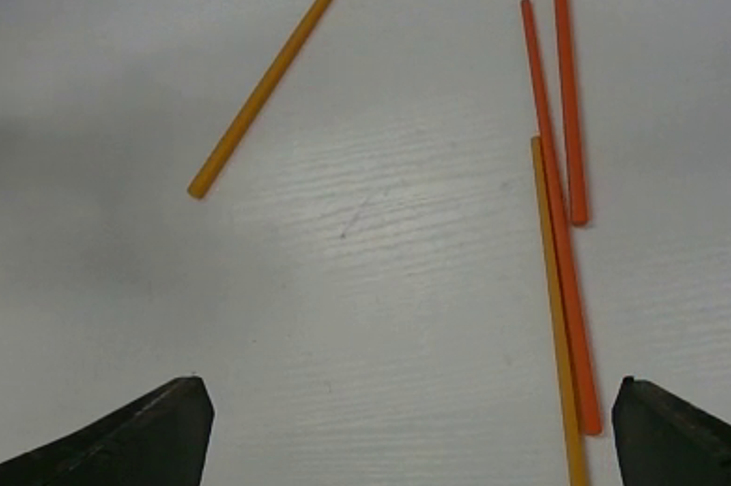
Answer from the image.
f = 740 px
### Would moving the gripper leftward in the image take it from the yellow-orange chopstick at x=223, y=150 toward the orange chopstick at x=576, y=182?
no

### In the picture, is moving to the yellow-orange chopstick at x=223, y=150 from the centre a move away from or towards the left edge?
towards

